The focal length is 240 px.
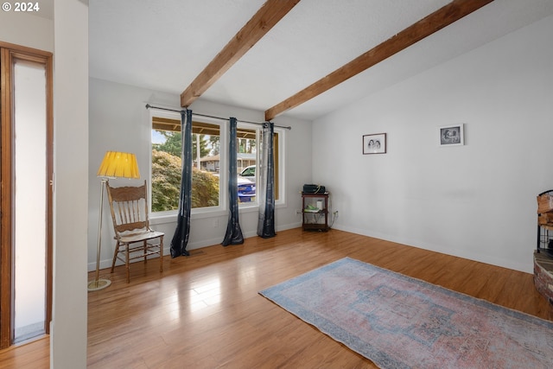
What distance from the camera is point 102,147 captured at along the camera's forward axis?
2.94 m

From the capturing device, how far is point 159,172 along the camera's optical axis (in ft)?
11.8

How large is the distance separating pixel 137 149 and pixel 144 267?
1.54 m

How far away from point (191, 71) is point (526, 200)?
444cm

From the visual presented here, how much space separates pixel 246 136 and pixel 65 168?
139 inches

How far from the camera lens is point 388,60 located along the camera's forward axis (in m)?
3.33

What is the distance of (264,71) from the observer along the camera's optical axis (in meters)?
3.24

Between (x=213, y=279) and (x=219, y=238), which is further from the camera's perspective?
(x=219, y=238)

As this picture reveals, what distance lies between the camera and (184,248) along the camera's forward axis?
3484 millimetres

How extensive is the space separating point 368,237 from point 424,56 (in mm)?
3020

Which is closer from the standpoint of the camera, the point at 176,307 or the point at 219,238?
the point at 176,307

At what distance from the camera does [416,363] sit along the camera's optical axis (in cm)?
153

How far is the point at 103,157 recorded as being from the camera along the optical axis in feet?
9.65

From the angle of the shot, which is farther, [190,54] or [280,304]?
[190,54]

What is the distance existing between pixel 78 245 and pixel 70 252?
4cm

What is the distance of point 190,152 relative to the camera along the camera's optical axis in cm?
350

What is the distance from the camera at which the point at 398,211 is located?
414 centimetres

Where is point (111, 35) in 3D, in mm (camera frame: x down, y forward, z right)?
(-1410, 2277, -1570)

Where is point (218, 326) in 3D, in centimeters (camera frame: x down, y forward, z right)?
(113, 191, -46)

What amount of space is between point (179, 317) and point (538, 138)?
14.4 ft

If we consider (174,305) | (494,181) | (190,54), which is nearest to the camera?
(174,305)

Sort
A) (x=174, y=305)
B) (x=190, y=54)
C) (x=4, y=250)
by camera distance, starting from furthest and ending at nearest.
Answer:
(x=190, y=54)
(x=174, y=305)
(x=4, y=250)

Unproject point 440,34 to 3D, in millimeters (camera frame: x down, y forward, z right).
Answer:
(-1816, 2916, 1989)
